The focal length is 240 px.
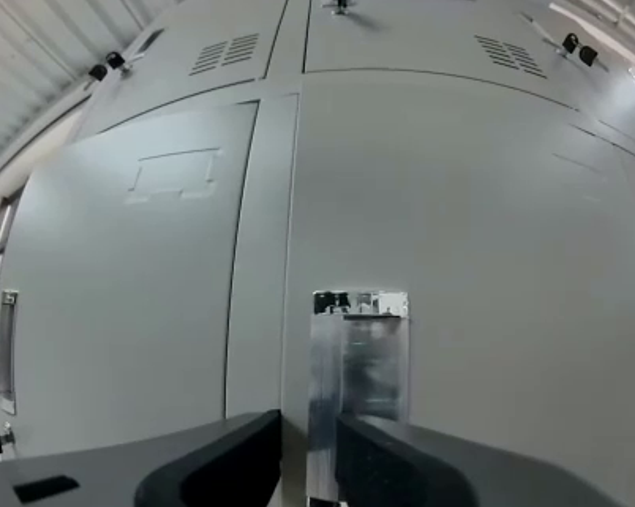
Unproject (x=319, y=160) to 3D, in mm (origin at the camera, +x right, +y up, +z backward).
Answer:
(1, 54, -137)

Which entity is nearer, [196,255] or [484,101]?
[196,255]

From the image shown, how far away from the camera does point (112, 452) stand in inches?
1.36

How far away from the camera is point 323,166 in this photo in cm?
13.5

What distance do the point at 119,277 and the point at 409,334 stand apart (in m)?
0.169

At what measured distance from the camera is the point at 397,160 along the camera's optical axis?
0.132 meters

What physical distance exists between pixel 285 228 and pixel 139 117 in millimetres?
201

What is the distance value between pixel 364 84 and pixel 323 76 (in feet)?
0.106

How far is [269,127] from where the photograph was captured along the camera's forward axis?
6.00 inches

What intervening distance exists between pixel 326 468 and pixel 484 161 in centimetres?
18.7

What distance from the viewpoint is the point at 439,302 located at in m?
0.102

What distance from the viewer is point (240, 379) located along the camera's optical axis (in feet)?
0.325

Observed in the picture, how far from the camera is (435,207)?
0.392 ft

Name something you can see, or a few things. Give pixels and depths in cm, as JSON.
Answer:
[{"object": "grey locker door", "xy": [520, 281], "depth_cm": 10.1}, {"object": "chrome handle", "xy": [357, 359], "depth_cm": 9.5}]

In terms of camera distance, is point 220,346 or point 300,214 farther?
point 300,214

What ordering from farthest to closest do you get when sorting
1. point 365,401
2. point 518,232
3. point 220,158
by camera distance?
1. point 220,158
2. point 518,232
3. point 365,401

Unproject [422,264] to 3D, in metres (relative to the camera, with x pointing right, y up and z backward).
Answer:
(0.050, -0.004, -0.110)

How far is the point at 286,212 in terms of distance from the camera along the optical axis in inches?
5.03
